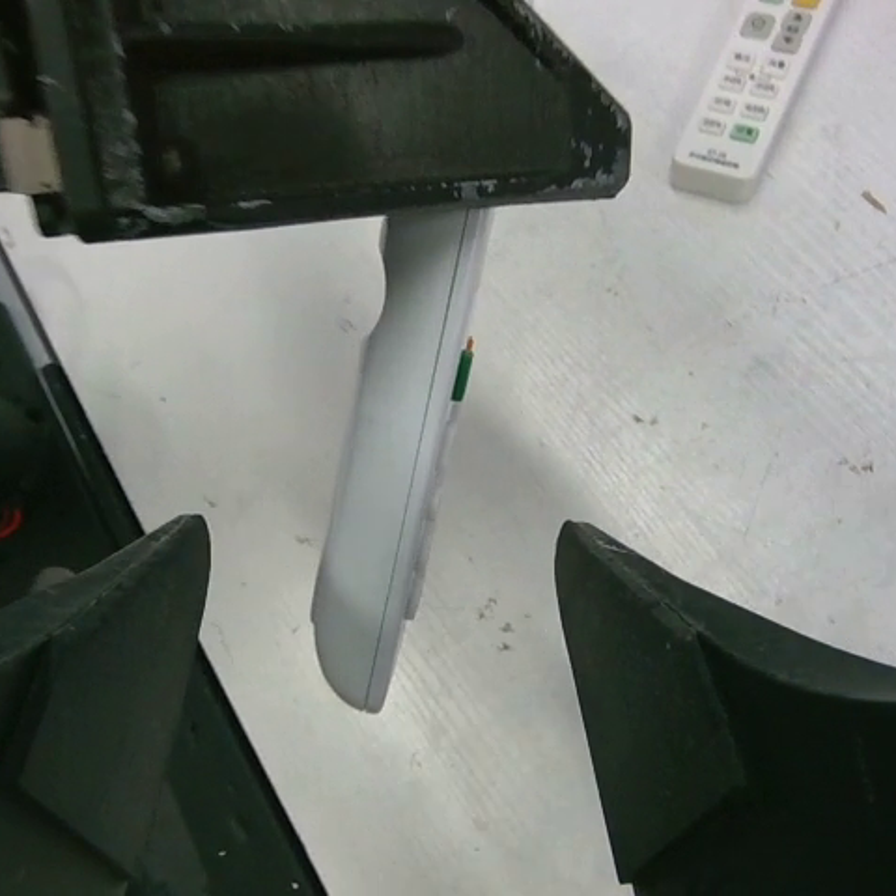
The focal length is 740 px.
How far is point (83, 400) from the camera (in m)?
0.387
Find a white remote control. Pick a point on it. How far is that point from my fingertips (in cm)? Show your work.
Where the fingertips would meet: at (379, 538), depth ≈ 14.9 cm
White remote control: at (730, 135), depth ≈ 30.3 cm
Ahead = object depth - fingertip depth = 30.3 - 14.9 = 15.4 cm
Right of the fingertips ≈ 14.3 cm
Down from the fingertips ≈ -14.8 cm
Straight-line distance = sqrt(ahead^2 + right^2 + down^2) = sqrt(15.4^2 + 14.3^2 + (-14.8)^2) = 25.7 cm
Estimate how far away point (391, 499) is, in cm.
13.8
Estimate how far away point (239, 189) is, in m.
0.102
